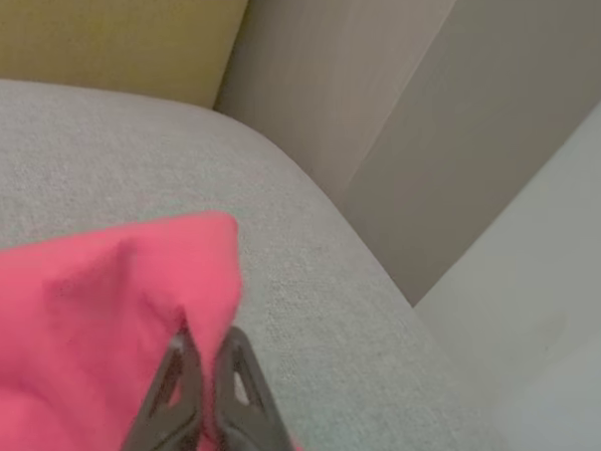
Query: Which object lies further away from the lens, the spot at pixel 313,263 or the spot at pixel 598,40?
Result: the spot at pixel 598,40
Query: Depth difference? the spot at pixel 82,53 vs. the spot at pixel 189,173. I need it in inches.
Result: 4.3 inches
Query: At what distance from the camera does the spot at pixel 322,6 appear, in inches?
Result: 16.6 inches
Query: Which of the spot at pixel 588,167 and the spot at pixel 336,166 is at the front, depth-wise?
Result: the spot at pixel 336,166
